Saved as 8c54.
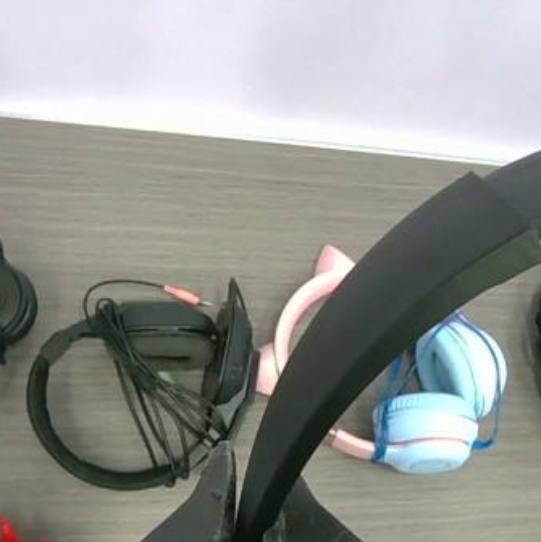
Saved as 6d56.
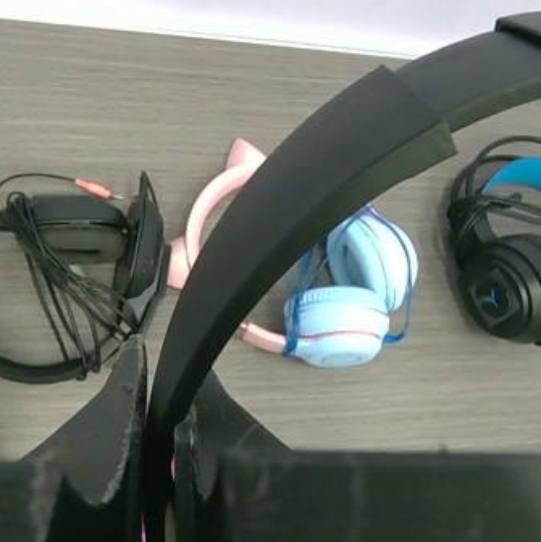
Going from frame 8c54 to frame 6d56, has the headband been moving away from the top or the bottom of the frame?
the bottom

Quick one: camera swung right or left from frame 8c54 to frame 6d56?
right

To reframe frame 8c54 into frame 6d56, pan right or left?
right

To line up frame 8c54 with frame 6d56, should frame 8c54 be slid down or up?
up

